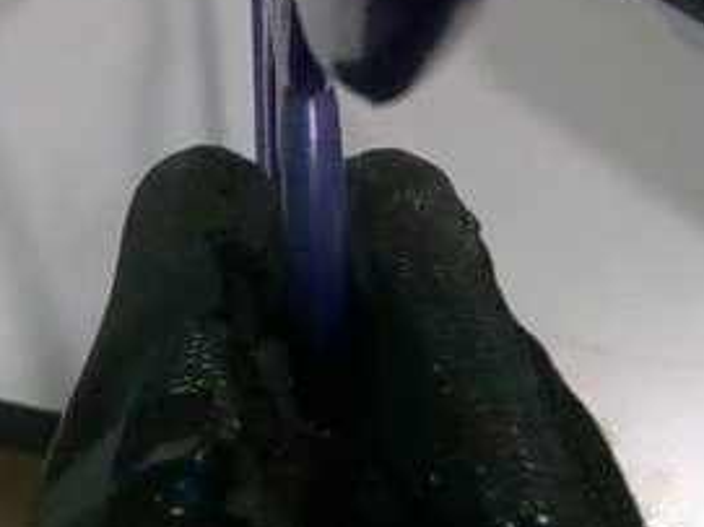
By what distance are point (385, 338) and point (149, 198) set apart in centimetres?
2.3

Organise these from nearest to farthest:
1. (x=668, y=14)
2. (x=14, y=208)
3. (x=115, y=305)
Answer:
1. (x=115, y=305)
2. (x=14, y=208)
3. (x=668, y=14)

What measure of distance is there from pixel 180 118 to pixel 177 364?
0.603 feet

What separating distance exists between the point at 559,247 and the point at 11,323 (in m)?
0.124

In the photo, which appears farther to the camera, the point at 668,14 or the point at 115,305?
the point at 668,14

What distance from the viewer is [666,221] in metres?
0.260

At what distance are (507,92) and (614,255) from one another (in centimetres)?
5.5

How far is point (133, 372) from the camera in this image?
2.55 inches

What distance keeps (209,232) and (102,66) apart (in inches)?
7.20

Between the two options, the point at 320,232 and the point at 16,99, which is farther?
the point at 16,99

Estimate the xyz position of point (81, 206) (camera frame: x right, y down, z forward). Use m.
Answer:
(-0.058, -0.012, 0.218)

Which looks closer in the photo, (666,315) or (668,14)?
(666,315)

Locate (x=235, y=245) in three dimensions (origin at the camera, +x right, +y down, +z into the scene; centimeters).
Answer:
(-0.8, -0.1, 7.5)

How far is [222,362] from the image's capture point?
0.065 m

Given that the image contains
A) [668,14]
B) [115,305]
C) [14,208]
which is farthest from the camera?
[668,14]

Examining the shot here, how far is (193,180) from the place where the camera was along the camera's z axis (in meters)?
0.081

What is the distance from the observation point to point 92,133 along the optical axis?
0.231 metres

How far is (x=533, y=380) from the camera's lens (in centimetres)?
6.9

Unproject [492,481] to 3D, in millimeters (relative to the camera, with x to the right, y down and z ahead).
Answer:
(8, 12, 62)

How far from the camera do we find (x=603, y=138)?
0.274 m

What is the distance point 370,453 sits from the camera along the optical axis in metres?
0.067

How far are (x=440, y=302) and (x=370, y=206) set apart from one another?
0.012 metres

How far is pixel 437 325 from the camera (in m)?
0.071
